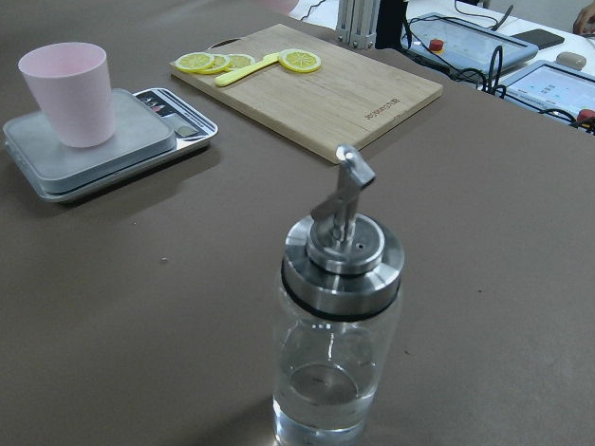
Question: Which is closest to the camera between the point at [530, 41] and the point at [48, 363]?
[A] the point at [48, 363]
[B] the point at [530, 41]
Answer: A

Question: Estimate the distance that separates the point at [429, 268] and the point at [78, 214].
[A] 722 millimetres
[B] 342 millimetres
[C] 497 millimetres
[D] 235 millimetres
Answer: B

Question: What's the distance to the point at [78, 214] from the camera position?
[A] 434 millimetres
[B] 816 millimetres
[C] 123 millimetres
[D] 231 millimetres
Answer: A

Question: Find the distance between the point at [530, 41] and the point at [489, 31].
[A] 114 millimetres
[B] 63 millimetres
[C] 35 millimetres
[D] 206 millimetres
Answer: A

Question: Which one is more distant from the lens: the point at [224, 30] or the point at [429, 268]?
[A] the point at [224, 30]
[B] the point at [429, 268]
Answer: A

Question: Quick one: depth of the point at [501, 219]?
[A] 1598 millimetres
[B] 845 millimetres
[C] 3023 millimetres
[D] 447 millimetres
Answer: D

